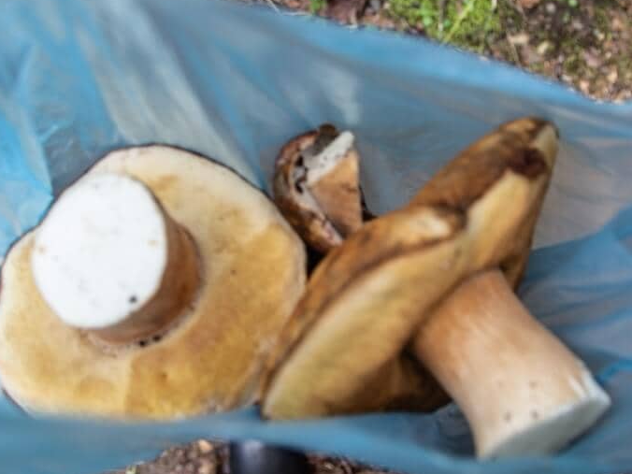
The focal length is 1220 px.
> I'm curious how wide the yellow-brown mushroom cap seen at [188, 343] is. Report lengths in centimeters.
13.9
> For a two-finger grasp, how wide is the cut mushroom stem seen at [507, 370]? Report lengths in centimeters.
4.6
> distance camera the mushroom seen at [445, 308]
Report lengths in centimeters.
47.9
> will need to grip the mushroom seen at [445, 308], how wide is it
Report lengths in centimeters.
13.9
